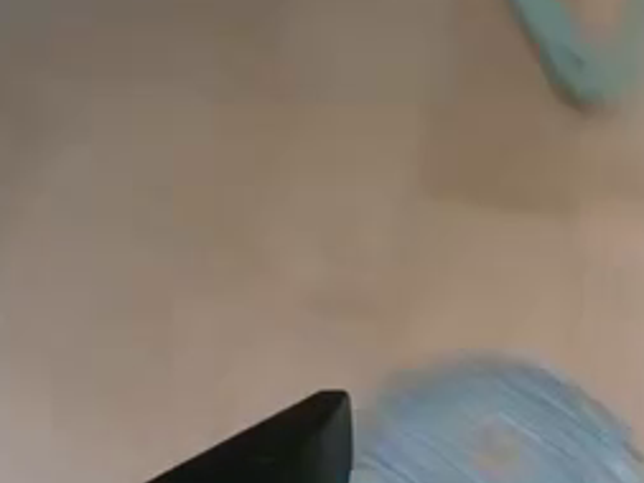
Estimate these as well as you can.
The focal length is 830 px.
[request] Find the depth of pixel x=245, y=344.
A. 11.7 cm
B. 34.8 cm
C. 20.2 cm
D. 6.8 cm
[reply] C
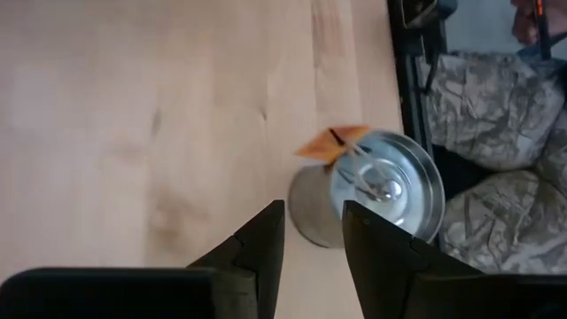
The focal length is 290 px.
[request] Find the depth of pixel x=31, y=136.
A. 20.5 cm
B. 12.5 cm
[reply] A
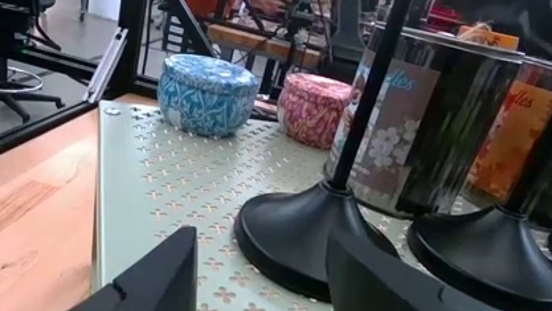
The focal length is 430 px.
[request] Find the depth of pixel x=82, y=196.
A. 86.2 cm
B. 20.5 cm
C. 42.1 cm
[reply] C
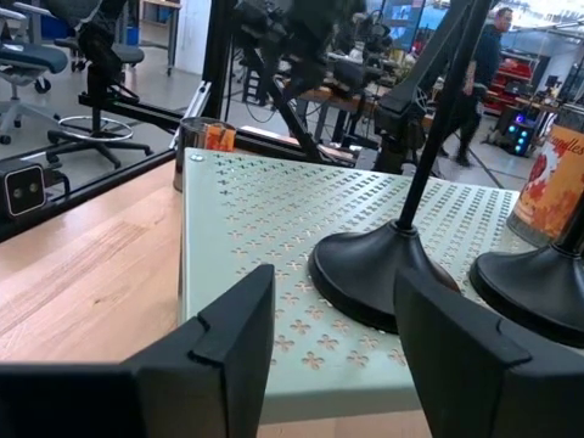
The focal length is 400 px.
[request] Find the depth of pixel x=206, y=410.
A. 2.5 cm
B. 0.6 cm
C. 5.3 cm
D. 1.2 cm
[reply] C
